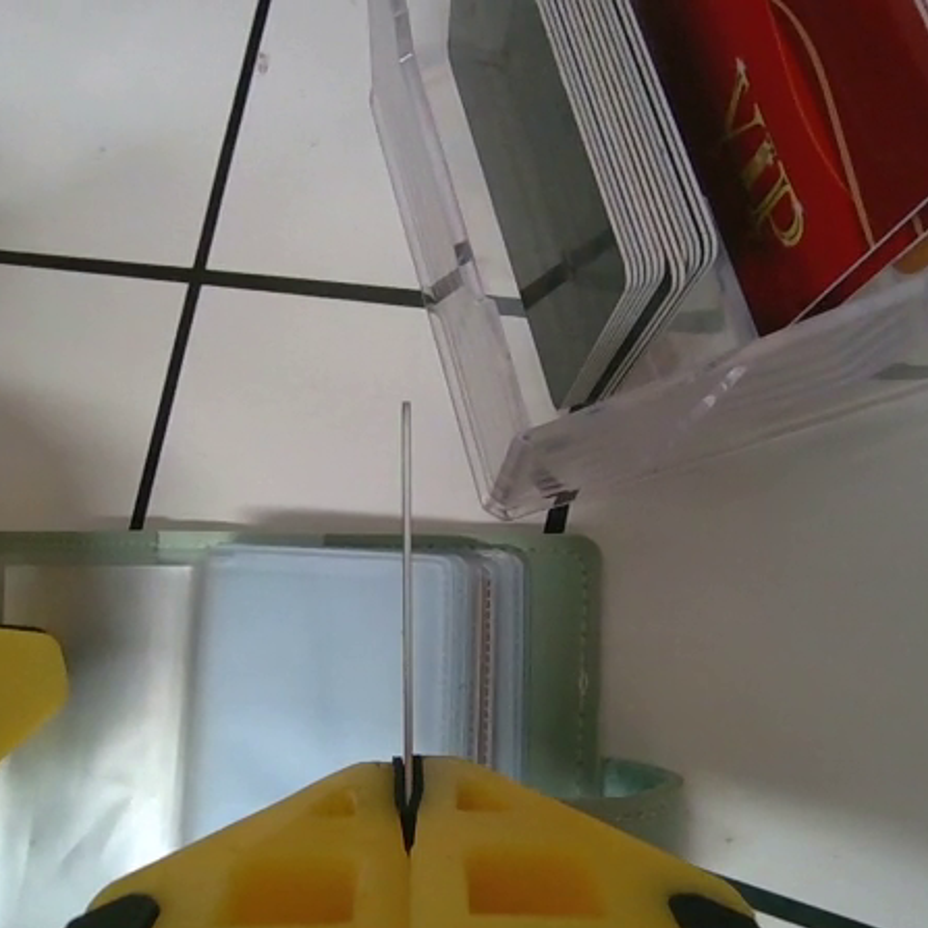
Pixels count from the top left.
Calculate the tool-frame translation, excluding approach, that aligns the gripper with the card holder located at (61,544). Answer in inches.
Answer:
Left by 3.4 in, then down by 1.1 in.
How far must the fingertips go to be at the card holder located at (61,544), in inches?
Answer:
5.7 in.
